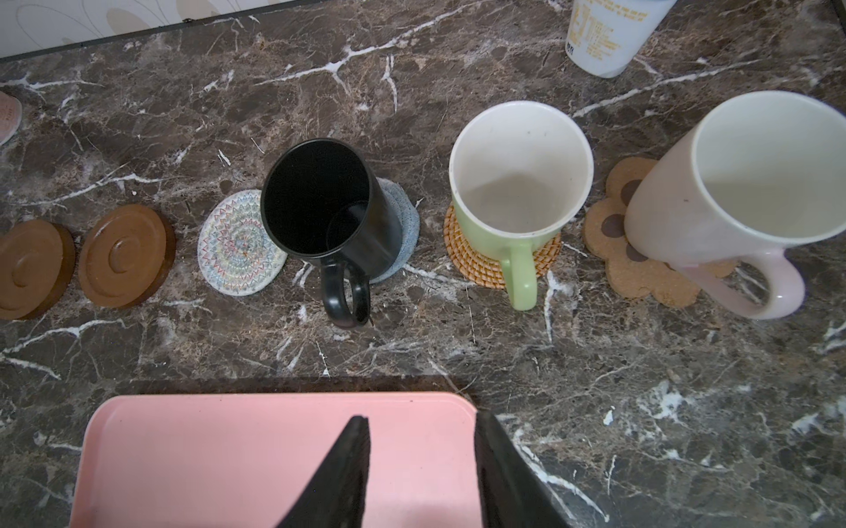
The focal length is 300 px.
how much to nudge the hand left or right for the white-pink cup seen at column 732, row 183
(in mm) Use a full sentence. For the fingers to line up with the white-pink cup seen at column 732, row 183, the hand should shift 217 mm right.
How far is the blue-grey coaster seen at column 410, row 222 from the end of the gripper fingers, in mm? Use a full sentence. The gap between the jaw tips and the blue-grey coaster seen at column 410, row 222 is about 213 mm.
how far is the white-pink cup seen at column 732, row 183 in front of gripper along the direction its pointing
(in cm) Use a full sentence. To be level with the white-pink cup seen at column 732, row 183, the gripper must still advance 14.8 cm.
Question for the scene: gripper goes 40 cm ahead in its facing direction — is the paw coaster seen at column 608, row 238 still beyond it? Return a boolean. false
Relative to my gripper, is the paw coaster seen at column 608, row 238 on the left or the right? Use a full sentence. To bring the tool in line with the paw coaster seen at column 608, row 238, nudge it right.
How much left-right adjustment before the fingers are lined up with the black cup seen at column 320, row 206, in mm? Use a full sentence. The lateral offset of the black cup seen at column 320, row 206 from the gripper fingertips is 93 mm left.
